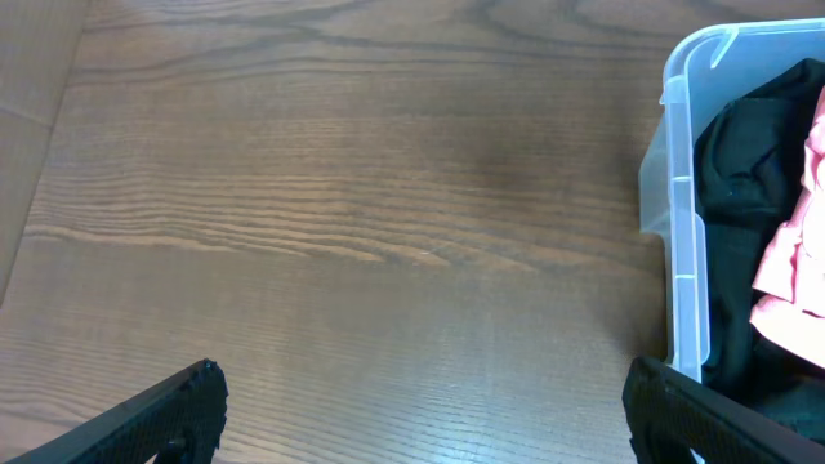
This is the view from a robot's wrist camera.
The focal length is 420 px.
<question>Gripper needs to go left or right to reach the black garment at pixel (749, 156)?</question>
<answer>That's right.</answer>
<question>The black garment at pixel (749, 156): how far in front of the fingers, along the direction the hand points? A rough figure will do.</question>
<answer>Close to 18 cm.</answer>
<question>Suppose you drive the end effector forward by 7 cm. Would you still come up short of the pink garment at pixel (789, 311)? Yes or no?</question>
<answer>Yes</answer>
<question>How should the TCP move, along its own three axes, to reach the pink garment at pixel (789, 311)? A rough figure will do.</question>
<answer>It's 21 cm right, 7 cm down and 11 cm forward in the gripper's frame.</answer>
